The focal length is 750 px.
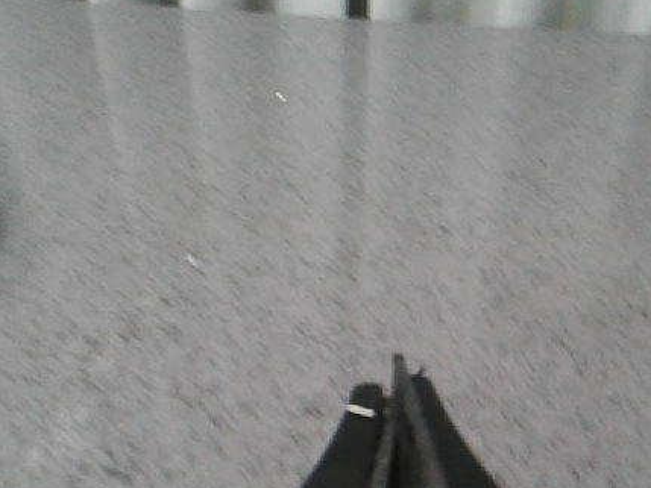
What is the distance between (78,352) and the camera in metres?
0.283

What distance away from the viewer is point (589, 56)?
57.8 cm

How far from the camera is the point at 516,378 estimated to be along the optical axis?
0.265 m

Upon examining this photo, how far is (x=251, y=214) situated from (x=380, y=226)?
6.3cm

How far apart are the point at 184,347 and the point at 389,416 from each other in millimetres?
194

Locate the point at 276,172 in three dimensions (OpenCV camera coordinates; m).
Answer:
(-0.026, -0.039, 0.406)

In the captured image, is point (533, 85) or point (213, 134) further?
point (533, 85)

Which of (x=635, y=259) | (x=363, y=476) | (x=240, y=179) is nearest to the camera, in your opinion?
(x=363, y=476)

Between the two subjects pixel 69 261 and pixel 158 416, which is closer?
pixel 158 416

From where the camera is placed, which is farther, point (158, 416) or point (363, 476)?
point (158, 416)

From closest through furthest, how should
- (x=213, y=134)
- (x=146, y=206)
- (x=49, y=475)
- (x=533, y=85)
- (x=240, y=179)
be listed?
(x=49, y=475), (x=146, y=206), (x=240, y=179), (x=213, y=134), (x=533, y=85)

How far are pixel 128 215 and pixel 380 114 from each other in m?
0.184

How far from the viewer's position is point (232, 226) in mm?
358

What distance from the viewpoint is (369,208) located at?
0.372 m

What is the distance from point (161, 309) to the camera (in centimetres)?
30.3

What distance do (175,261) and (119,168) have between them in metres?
0.102

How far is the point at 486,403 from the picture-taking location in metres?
0.255

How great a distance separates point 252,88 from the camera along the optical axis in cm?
51.5

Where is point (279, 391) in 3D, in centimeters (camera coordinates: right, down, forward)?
(-1.6, 5.1, 26.2)

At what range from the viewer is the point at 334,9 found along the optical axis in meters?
0.669

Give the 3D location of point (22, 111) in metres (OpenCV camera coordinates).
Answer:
(-0.186, -0.082, 0.480)

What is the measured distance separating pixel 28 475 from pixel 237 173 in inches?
8.06

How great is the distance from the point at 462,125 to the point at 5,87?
0.994 ft
